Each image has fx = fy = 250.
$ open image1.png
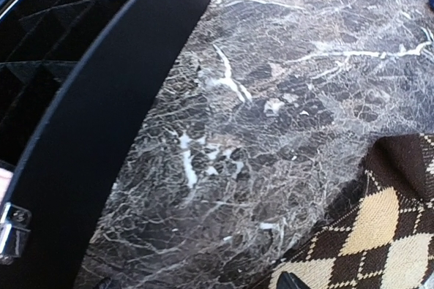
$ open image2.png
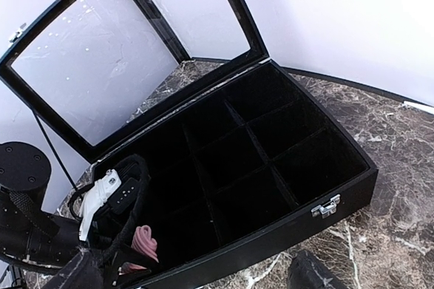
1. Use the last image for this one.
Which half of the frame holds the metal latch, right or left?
right
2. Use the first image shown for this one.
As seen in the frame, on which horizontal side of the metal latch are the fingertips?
right
